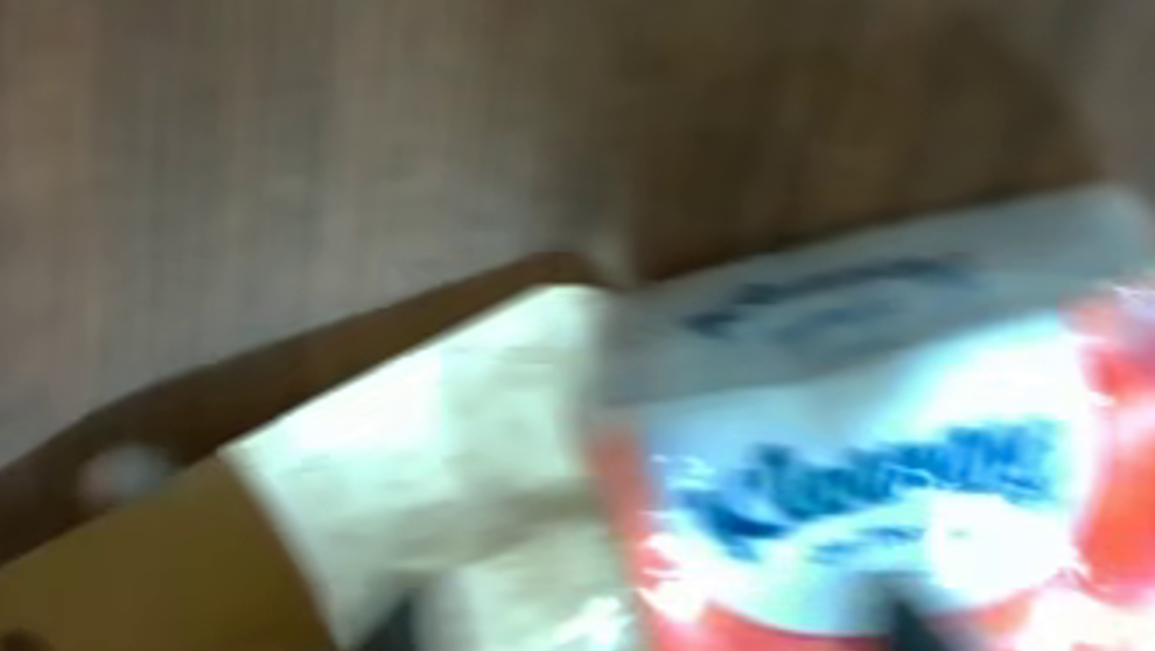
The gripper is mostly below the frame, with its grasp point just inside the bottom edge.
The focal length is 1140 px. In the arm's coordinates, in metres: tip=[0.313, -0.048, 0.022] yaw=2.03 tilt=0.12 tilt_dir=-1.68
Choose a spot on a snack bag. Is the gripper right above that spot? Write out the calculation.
Snack bag: at (911, 397)
Where the gripper would land: (654, 609)
Gap right in the image ≈ 0.020 m
Gap up in the image ≈ 0.020 m
Image right, in the arm's axes = (cos(yaw), sin(yaw)) = (cos(2.03), sin(2.03)) = (-0.443, 0.896)
Image up, in the arm's axes = (-sin(yaw), cos(yaw)) = (-0.896, -0.443)
Move = gap right × image right + gap up × image up = 0.020 × (-0.443, 0.896) + 0.020 × (-0.896, -0.443) = (-0.027, 0.009) m
Target = tip + move = (0.313, -0.048) + (-0.027, 0.009) = (0.286, -0.039) m
Distance to move = √((-0.027)² + 0.009²) = 0.028 m
Lined up (within 0.02 m)? 0.028 ≥ 0.02, so no
